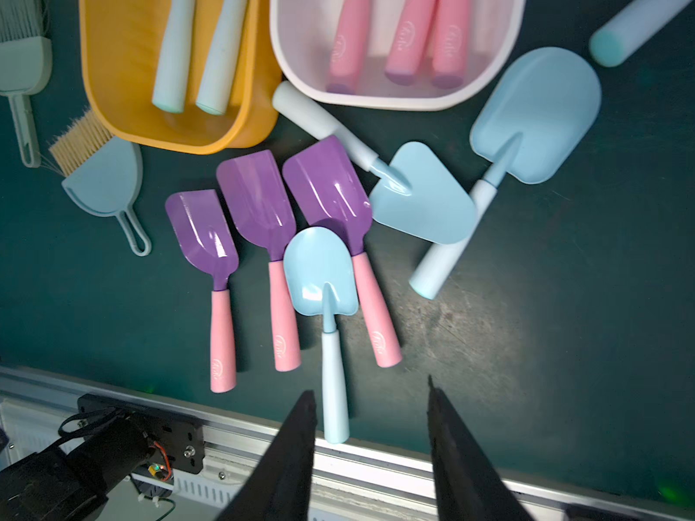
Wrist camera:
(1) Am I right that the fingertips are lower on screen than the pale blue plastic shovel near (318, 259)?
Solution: Yes.
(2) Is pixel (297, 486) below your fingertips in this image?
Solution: Yes.
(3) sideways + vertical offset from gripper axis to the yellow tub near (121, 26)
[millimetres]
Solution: 226 millimetres to the left and 136 millimetres up, then it's aligned.
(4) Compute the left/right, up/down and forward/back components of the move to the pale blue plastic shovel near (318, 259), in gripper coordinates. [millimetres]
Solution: The TCP reaches the pale blue plastic shovel near (318, 259) after a tool-frame translation of 48 millimetres to the left, 48 millimetres down and 184 millimetres forward.
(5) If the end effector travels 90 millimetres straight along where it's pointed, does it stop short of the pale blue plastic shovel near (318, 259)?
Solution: Yes
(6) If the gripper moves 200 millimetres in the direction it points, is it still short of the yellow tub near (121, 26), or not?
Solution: Yes
